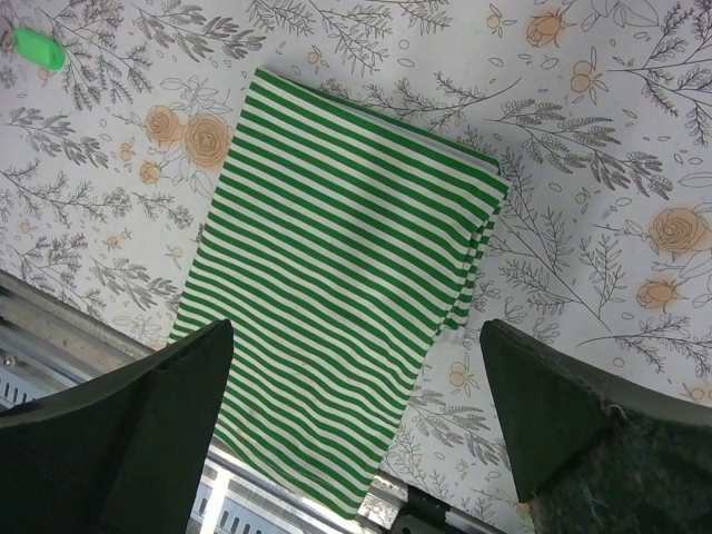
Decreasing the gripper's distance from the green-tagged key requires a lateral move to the left.
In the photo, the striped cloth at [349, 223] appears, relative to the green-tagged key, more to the right.
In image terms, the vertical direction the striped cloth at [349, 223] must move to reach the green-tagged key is up.
